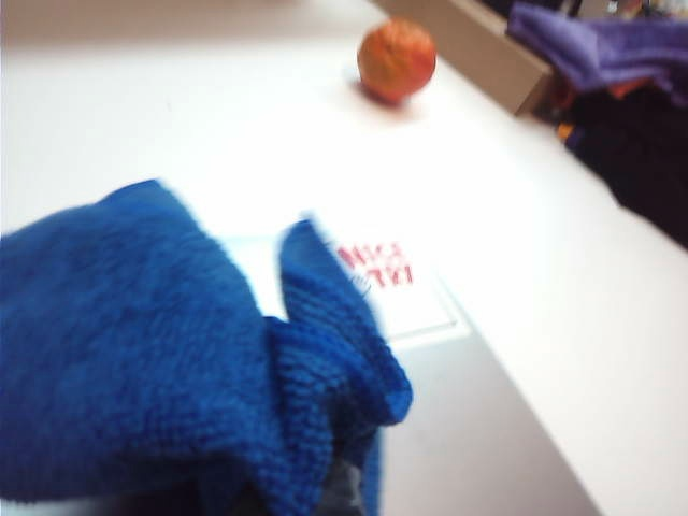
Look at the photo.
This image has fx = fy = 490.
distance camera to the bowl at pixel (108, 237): Not in frame.
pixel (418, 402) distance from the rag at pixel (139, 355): 0.163 m.
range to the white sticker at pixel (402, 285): 0.302 m.
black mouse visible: No.
